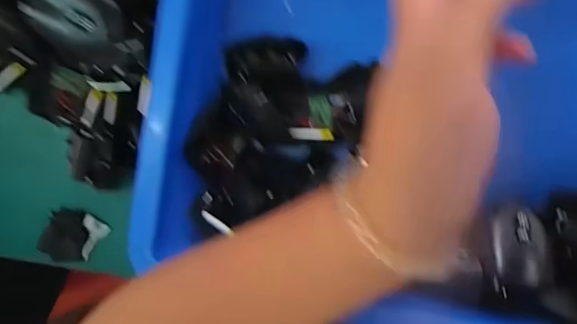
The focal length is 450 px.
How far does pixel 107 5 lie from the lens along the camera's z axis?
31.0 cm

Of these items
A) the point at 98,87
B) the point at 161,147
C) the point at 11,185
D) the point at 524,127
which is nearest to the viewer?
the point at 161,147

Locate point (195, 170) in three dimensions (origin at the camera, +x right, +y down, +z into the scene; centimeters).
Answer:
(-6.9, 0.6, 33.2)

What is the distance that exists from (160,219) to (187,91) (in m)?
0.087

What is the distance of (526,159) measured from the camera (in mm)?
371

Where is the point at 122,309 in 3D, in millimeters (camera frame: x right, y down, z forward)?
(-91, 81, 248)

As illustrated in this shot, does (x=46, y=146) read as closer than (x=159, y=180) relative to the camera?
No

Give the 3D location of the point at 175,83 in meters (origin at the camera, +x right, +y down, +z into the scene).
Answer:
(-0.073, -0.051, 0.293)

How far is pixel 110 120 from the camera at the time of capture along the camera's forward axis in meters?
0.348

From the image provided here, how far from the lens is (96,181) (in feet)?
1.229

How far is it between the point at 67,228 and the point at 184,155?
152 millimetres

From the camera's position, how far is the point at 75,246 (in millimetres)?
386

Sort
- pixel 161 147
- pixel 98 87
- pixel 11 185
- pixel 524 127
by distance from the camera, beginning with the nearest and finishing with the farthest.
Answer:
pixel 161 147, pixel 98 87, pixel 524 127, pixel 11 185

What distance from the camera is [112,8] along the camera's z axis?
31.0 centimetres

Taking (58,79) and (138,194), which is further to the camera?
(58,79)

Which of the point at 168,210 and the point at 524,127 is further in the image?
the point at 524,127

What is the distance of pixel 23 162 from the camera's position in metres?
0.471

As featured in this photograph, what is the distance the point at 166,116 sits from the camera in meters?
0.293

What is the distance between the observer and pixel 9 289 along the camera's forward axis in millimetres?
525

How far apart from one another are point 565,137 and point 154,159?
1.055 feet

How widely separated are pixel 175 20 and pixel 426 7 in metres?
0.172

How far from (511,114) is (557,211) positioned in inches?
4.61

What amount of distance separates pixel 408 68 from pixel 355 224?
0.221 feet
